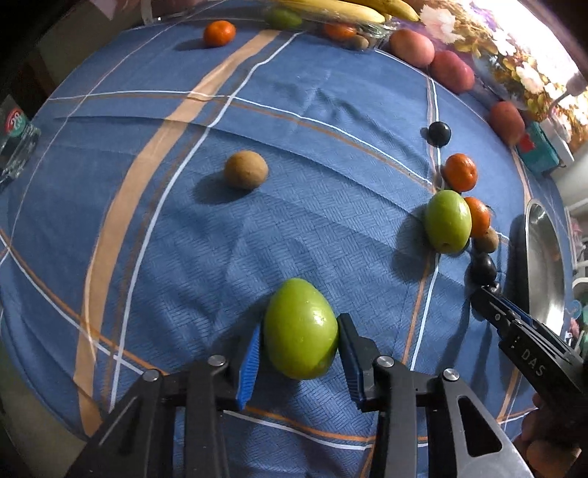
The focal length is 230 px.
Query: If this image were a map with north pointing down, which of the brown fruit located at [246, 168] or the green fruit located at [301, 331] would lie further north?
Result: The green fruit.
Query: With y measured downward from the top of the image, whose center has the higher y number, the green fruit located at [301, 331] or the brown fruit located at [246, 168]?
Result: The green fruit.
